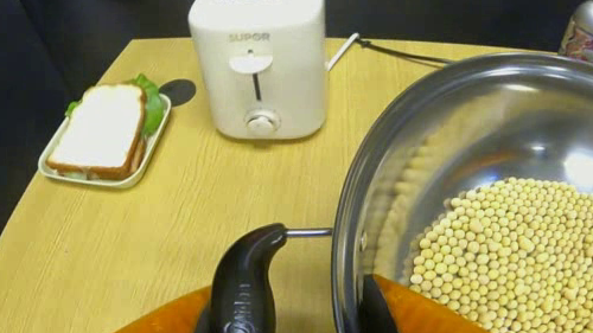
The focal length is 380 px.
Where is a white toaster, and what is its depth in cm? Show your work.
Pixel: (260, 47)
Edges: (195, 50), (324, 43)
Apparent size = √((324 − 195)² + (50 − 43)²) = 129 px
True size ≈ 11.0 cm
Distance from the camera = focal length × true size / apparent size = 380 × 11.0 / 129 = 32.4 cm
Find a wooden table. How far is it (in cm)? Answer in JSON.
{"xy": [85, 260], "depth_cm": 28.0}
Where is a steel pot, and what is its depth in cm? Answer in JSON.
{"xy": [561, 130], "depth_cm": 20.2}
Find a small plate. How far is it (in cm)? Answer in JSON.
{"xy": [133, 175], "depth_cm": 33.1}
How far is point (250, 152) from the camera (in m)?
0.380
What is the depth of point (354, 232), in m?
0.130
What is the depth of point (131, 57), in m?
0.520
